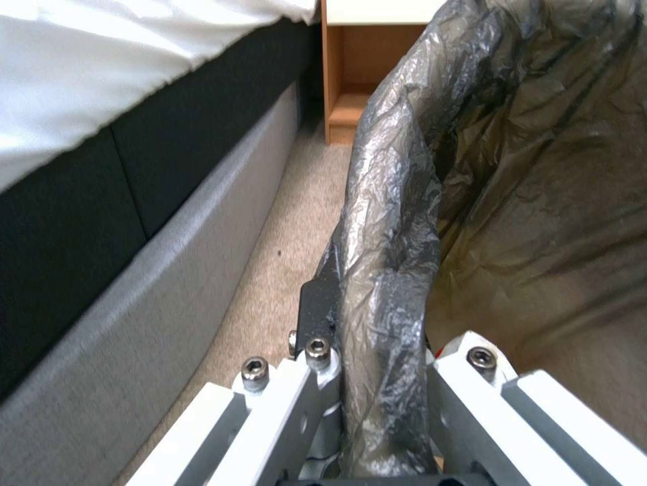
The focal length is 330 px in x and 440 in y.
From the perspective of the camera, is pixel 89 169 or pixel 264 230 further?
pixel 264 230

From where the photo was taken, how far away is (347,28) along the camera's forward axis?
116.7cm

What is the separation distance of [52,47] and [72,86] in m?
0.03

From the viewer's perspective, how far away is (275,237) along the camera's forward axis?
768 millimetres

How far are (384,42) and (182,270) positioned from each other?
0.99 metres

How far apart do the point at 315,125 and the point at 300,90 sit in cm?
10.3

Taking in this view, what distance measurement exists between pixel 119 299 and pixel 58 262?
0.08 metres

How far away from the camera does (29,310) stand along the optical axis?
309 mm

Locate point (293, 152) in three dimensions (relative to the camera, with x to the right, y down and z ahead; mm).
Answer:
(-90, -216, 1015)

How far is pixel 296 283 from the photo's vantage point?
0.67 metres

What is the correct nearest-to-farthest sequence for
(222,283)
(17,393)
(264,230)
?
1. (17,393)
2. (222,283)
3. (264,230)

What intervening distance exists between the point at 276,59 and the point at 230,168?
0.28 metres

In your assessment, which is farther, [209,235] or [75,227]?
[209,235]

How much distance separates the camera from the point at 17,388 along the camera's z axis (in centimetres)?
31.6

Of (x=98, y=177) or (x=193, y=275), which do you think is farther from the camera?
(x=193, y=275)

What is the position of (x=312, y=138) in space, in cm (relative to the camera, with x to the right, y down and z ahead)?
(-3.4, -26.0, 106.8)

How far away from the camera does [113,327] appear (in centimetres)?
38.5

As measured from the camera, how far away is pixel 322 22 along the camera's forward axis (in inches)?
36.51

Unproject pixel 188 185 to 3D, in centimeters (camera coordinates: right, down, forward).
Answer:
(-21.1, -7.0, 51.5)

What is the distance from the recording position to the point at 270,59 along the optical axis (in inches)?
29.02

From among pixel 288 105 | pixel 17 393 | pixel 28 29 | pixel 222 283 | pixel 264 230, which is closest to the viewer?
pixel 28 29

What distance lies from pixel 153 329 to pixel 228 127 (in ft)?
0.99

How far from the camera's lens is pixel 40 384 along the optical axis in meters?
0.33
